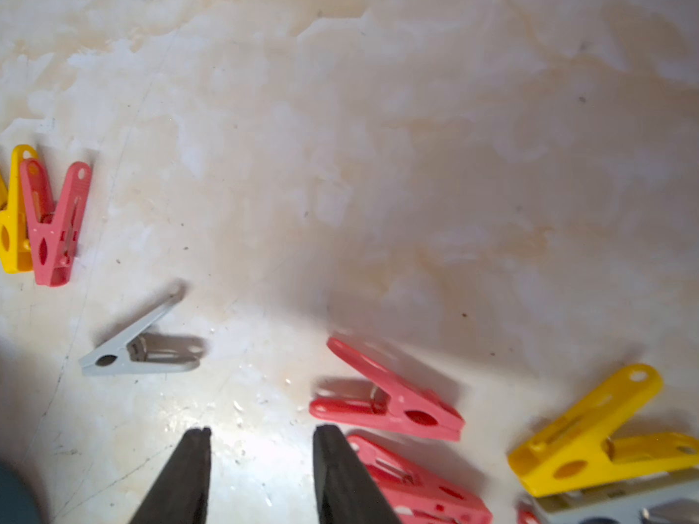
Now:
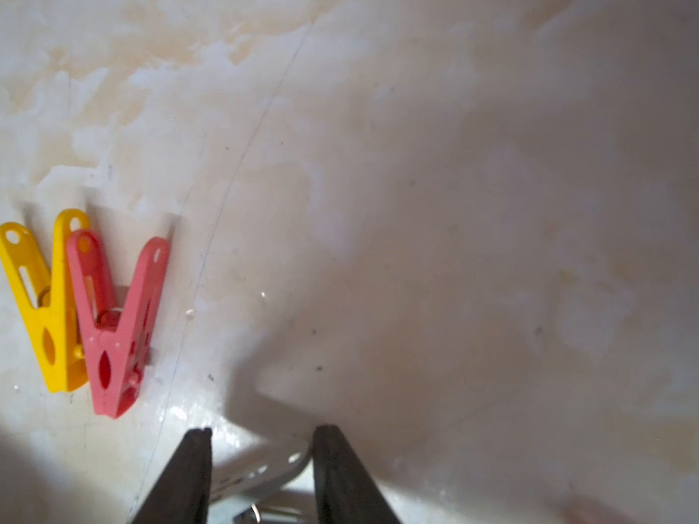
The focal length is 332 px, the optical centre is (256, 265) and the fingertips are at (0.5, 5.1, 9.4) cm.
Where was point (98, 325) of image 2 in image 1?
[40, 222]
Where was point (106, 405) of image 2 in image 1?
[43, 276]
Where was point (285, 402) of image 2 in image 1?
[165, 273]
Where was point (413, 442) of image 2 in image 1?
[240, 293]
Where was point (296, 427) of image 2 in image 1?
[172, 290]
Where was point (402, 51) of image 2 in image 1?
[228, 47]
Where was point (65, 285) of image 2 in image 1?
[18, 194]
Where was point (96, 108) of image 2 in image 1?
[45, 79]
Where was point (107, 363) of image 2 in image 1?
[45, 246]
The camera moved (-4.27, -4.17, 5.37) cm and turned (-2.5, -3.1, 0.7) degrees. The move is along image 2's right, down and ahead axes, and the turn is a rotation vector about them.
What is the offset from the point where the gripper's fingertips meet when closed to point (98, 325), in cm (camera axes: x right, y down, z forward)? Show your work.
Match in image 1: (40, 222)
Lens distortion: small, but non-square pixels can throw off triangulation
Depth ≈ 10.3 cm
Right of the camera ≈ -4.9 cm
Down from the camera ≈ 1.7 cm
Offset = (right, down, depth) − fingertips = (-4.9, 1.7, 10.3) − (0.5, 5.1, 9.4) = (-5.4, -3.4, 0.9) cm
If I closed now, would that point be between the fingertips? no
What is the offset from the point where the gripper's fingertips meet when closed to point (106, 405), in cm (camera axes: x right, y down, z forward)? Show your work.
Match in image 1: (43, 276)
Lens distortion: small
Without the rotation = (43, 276) rotated by (2.5, 3.1, -0.7) degrees = (68, 264)
Parallax in y = 264 − 405 = -141 px
Pixels from centre = 264 − 265 = -1 px
Depth = (focal length × move down − pixels from centre × move ahead) / parallax = (332 × (-4.17) − (-1) × 5.37) / (-141) = (-1384.44 − (-5.37)) / (-141) = -1379.07 / (-141) = 9.8 cm
Right of the camera ≈ -4.4 cm
Down from the camera ≈ 3.8 cm
Offset = (right, down, depth) − fingertips = (-4.4, 3.8, 9.8) − (0.5, 5.1, 9.4) = (-4.9, -1.3, 0.4) cm
If I closed now, would that point be between the fingertips? maybe
